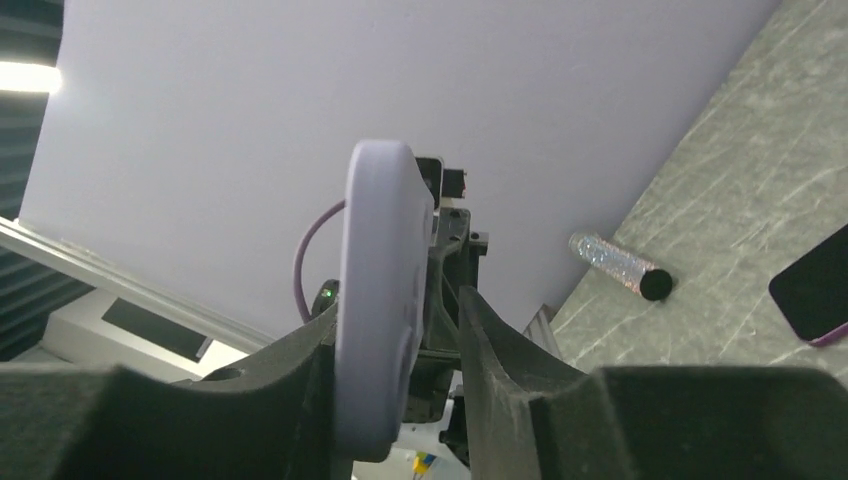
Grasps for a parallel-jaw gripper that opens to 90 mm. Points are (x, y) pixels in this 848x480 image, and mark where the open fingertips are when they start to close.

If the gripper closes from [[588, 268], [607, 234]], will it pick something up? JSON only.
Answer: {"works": false, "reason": "off_balance"}

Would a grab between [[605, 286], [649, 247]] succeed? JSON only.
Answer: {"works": true}

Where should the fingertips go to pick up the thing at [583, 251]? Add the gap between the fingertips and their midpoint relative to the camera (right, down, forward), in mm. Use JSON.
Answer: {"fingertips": [[609, 283], [633, 246]], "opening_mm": 58, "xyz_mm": [252, 36, 575]}

